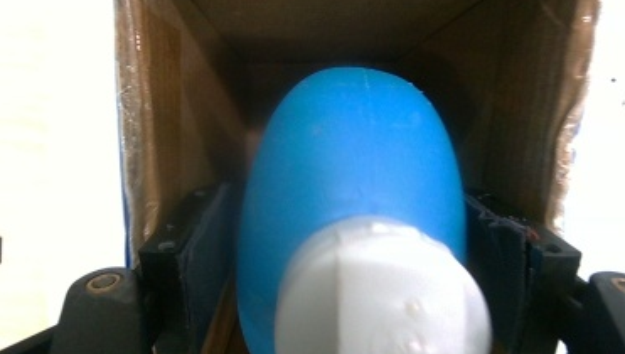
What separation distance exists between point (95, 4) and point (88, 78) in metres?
0.05

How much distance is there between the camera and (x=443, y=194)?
0.07m

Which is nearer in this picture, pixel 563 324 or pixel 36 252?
pixel 563 324

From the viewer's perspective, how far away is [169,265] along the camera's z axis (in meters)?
0.06

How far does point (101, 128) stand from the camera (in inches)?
9.61

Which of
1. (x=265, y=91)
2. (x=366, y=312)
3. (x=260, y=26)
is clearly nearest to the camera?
(x=366, y=312)

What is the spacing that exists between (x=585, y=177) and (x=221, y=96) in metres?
0.25

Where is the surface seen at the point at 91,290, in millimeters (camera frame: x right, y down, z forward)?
(-38, 19, 61)

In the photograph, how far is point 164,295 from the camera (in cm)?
6.5

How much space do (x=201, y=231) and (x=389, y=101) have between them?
4.7 centimetres

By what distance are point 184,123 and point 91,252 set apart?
20.5 cm

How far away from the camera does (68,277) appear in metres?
0.26

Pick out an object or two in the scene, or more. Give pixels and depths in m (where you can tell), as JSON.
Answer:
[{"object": "white cap", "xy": [378, 305]}, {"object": "blue bottle", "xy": [357, 191], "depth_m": 0.068}]

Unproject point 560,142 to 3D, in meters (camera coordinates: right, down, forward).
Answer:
(0.055, -0.008, 0.083)

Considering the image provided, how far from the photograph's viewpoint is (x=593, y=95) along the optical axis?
24.7cm

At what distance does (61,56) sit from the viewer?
24.0 centimetres

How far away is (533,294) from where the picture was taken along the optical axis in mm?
67

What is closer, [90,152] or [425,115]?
[425,115]
